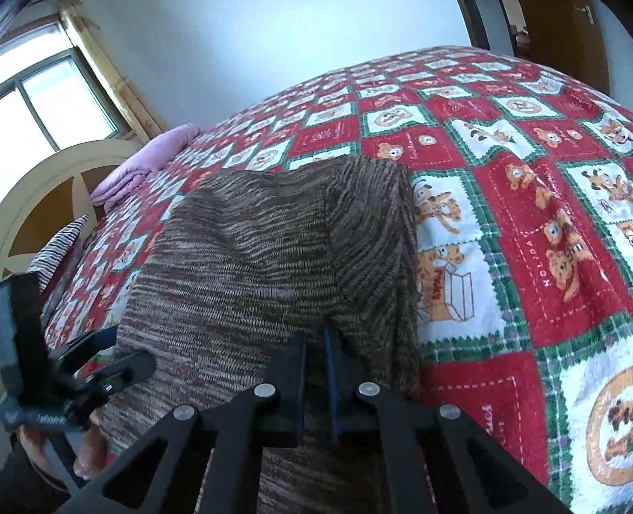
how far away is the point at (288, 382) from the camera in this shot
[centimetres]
8.0 centimetres
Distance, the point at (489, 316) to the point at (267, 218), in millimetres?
149 millimetres
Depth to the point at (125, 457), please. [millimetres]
37 millimetres
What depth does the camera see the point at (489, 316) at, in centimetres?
10.0 centimetres
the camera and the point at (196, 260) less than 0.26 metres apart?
yes
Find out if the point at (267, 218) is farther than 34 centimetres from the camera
no
